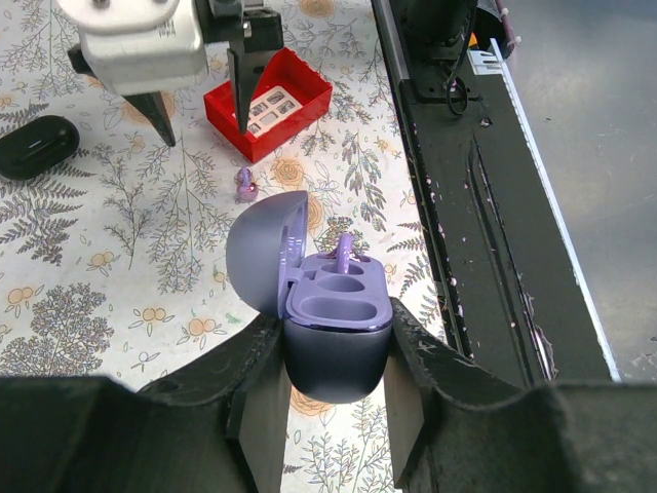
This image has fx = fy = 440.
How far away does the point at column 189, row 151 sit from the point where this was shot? 39.7 cm
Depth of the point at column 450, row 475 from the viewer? 5.9 cm
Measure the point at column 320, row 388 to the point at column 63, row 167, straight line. 36.2 cm
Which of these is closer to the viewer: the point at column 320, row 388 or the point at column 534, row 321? the point at column 320, row 388
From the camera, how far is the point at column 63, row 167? 37.5 cm
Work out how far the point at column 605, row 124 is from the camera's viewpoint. 47.5 cm
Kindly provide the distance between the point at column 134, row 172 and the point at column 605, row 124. 48.6 cm
